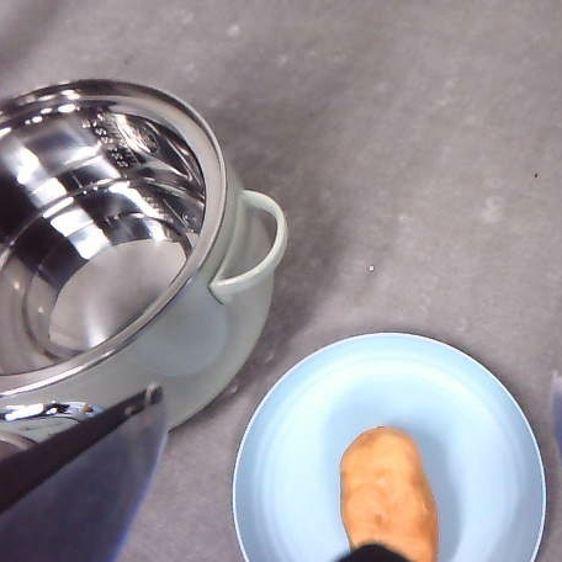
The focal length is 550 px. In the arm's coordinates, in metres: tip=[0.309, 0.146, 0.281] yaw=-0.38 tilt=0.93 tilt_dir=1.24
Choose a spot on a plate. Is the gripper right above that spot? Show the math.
Plate: at (477, 420)
Going straight down, the gripper lands at: (385, 541)
Error right in the image ≈ 0.065 m
Error up in the image ≈ 0.083 m
Image right, in the arm's axes = (cos(yaw), sin(yaw)) = (cos(-0.38), sin(-0.38)) = (0.929, -0.371)
Image up, in the arm's axes = (-sin(yaw), cos(yaw)) = (0.371, 0.929)
Move = error right × image right + error up × image up = 0.065 × (0.929, -0.371) + 0.083 × (0.371, 0.929) = (0.091, 0.053) m
New position = tip + move = (0.309, 0.146) + (0.091, 0.053) = (0.400, 0.199) m
Distance to move = √(0.091² + 0.053²) = 0.105 m
Lined up (within 0.02 m)? 0.105 ≥ 0.02, so no
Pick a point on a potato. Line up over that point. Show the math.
Potato: at (387, 499)
Going straight down, the gripper lands at: (385, 541)
Error right in the image ≈ 0.002 m
Error up in the image ≈ 0.022 m
Image right, in the arm's axes = (cos(yaw), sin(yaw)) = (cos(-0.38), sin(-0.38)) = (0.929, -0.371)
Image up, in the arm's axes = (-sin(yaw), cos(yaw)) = (0.371, 0.929)
Move = error right × image right + error up × image up = 0.002 × (0.929, -0.371) + 0.022 × (0.371, 0.929) = (0.010, 0.020) m
New position = tip + move = (0.309, 0.146) + (0.010, 0.020) = (0.319, 0.166) m
Distance to move = √(0.010² + 0.020²) = 0.022 m
Already lined up (within 0.02 m)? 0.022 ≥ 0.02, so no
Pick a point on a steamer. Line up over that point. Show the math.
Steamer: at (84, 236)
Going straight down, the gripper lands at: (385, 541)
Error right in the image ≈ -0.244 m
Error up in the image ≈ 0.235 m
Image right, in the arm's axes = (cos(yaw), sin(yaw)) = (cos(-0.38), sin(-0.38)) = (0.929, -0.371)
Image up, in the arm's axes = (-sin(yaw), cos(yaw)) = (0.371, 0.929)
Move = error right × image right + error up × image up = -0.244 × (0.929, -0.371) + 0.235 × (0.371, 0.929) = (-0.139, 0.309) m
New position = tip + move = (0.309, 0.146) + (-0.139, 0.309) = (0.170, 0.455) m
Distance to move = √((-0.139)² + 0.309²) = 0.339 m
Already lined up (within 0.02 m)? 0.339 ≥ 0.02, so no
